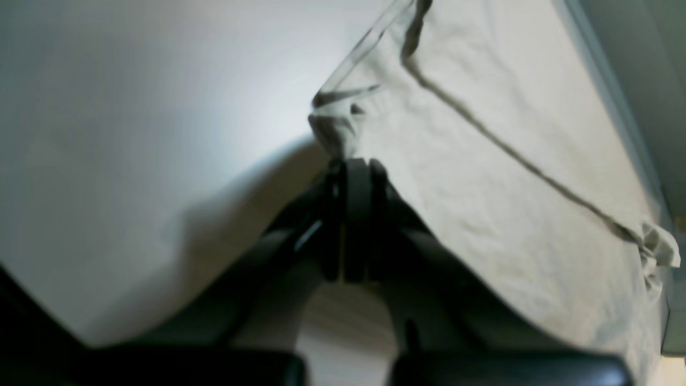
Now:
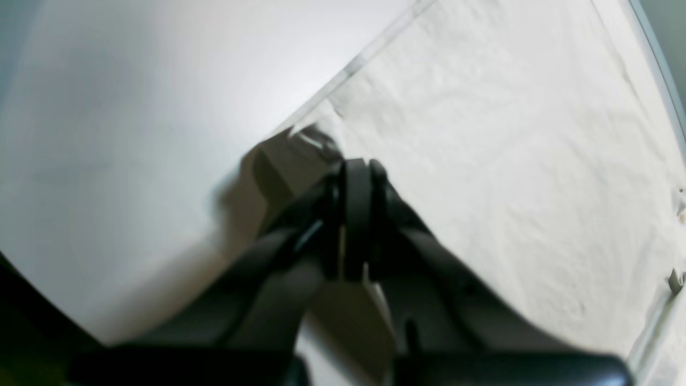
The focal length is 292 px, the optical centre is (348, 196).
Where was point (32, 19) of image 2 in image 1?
out of view
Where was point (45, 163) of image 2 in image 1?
out of view
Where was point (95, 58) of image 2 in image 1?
out of view
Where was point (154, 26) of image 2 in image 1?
out of view
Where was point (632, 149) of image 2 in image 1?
[567, 141]
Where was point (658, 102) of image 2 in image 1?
[594, 103]
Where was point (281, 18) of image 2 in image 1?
out of view
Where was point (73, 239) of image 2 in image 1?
out of view
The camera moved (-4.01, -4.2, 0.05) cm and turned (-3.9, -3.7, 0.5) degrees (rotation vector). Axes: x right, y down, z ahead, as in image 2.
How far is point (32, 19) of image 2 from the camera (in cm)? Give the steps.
Match in image 1: out of view, so can't triangulate
Depth by eye: about 12.2 cm
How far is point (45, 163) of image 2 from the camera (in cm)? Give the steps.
Match in image 1: out of view, so can't triangulate
Depth by eye: about 12.0 cm
